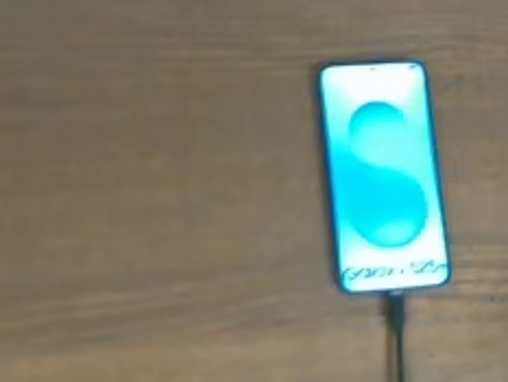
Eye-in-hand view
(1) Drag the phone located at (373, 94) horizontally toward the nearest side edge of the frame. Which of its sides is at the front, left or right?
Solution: Right
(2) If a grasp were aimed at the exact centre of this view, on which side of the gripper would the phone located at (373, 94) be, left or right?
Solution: Right
